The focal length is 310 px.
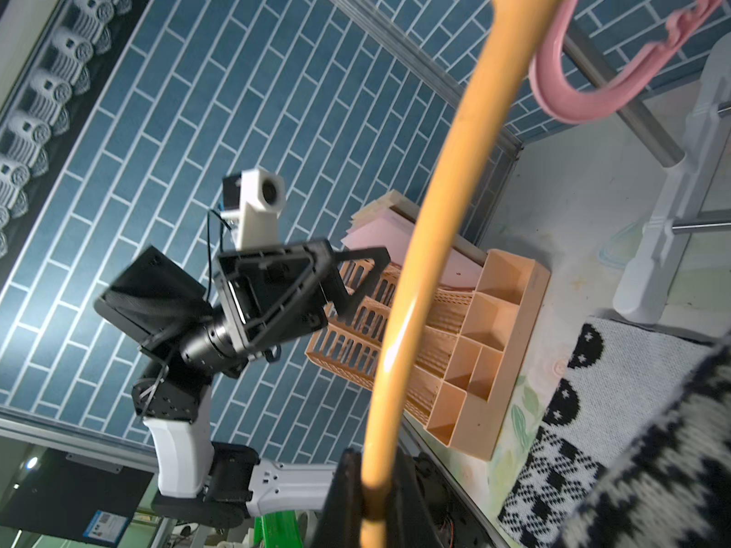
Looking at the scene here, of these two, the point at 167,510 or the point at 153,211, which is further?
the point at 153,211

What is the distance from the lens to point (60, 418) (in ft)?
1.939

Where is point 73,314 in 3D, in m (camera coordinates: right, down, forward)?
(-0.560, 0.073, 0.584)

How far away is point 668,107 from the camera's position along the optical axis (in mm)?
505

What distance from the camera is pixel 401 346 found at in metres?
0.067

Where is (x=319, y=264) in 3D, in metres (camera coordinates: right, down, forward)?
(-0.029, -0.005, 0.193)

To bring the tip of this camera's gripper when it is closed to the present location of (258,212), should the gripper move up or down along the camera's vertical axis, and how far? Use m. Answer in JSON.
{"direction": "up", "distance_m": 0.095}

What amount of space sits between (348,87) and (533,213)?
0.486 metres

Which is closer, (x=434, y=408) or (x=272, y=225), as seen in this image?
(x=272, y=225)

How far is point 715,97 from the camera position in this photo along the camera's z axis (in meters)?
0.404

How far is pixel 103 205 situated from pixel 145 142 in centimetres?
13.7

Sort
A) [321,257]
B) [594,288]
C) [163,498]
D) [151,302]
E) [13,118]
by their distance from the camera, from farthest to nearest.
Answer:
[13,118], [594,288], [163,498], [151,302], [321,257]

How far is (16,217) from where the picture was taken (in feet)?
1.789

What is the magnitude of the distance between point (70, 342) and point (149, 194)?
0.305m

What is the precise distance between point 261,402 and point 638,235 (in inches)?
30.14

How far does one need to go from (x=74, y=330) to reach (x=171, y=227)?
256 mm

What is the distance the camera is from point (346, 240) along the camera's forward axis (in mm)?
693

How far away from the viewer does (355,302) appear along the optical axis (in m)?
0.283

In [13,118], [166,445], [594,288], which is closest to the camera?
[166,445]

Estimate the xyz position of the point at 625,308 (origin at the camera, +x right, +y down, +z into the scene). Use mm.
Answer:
(322, 40, 383)

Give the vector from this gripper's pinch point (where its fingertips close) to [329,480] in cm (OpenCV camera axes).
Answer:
(-5.5, 23.5, 35.9)

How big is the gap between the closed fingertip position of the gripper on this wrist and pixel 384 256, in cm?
19.3

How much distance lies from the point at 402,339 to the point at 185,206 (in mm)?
689

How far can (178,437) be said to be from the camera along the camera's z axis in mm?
358

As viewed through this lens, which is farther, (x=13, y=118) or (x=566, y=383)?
(x=13, y=118)

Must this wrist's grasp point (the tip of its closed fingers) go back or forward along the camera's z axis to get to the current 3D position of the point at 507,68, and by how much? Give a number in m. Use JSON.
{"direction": "back", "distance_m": 0.038}

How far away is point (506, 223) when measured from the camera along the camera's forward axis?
28.11 inches
